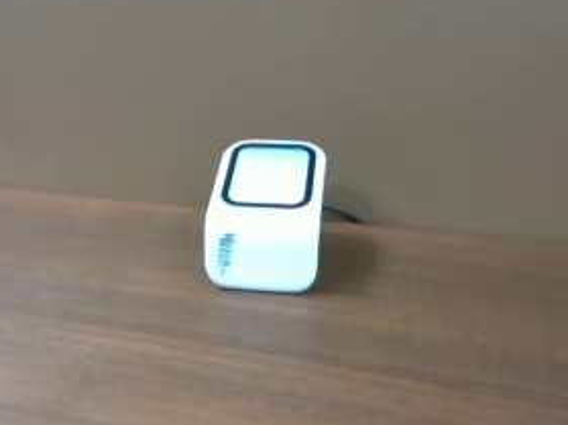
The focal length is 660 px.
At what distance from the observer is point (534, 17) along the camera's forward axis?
0.55m

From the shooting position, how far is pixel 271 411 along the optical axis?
39.3 centimetres

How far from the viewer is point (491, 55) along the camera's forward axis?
1.854 ft

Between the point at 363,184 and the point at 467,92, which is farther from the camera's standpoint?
the point at 363,184

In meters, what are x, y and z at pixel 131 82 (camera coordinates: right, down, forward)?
(-0.153, -0.129, 0.653)

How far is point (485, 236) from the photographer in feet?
2.04

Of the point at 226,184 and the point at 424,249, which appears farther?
the point at 424,249

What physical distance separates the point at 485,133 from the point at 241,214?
9.15 inches

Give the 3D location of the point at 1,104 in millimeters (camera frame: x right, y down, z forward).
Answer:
(-307, -117, 700)

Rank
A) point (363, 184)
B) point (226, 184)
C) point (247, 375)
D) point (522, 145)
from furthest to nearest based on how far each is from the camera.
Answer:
point (363, 184), point (522, 145), point (226, 184), point (247, 375)

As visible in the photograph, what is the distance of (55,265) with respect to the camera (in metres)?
0.57

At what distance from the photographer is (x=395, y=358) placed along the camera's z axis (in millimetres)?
445

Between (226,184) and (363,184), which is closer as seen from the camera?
(226,184)

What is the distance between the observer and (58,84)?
674 mm

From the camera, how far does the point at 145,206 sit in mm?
693

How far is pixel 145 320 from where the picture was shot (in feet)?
1.60

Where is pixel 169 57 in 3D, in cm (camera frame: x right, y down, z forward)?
(-11.0, -14.8, 63.2)

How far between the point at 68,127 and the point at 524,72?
44.6 cm

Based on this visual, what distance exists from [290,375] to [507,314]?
0.590 ft

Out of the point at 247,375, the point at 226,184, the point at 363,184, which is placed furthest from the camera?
the point at 363,184

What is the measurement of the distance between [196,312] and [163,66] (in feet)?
0.86

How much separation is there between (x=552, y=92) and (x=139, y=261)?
0.38 metres

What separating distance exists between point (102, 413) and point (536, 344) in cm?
29.4
